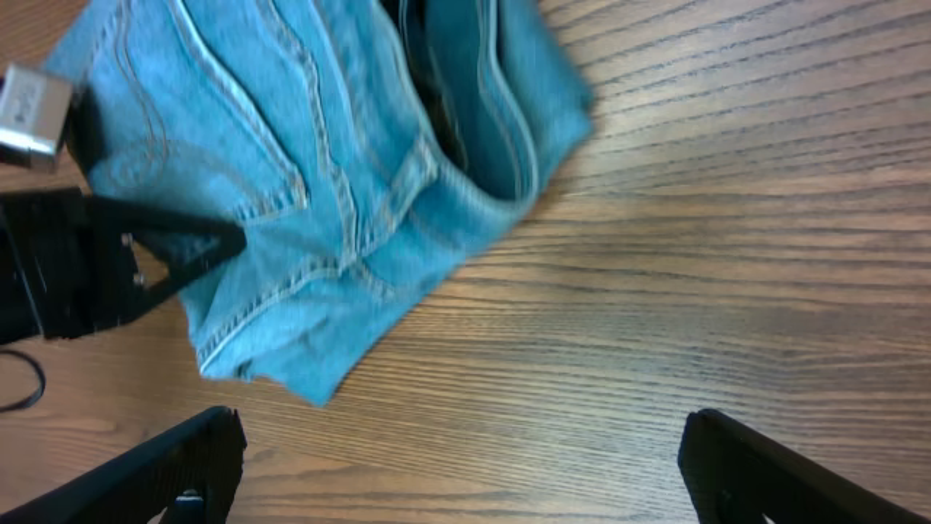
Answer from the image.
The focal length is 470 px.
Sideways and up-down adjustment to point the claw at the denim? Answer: 5.0 centimeters left, then 3.4 centimeters up.
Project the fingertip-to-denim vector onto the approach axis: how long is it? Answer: 17.4 centimeters.
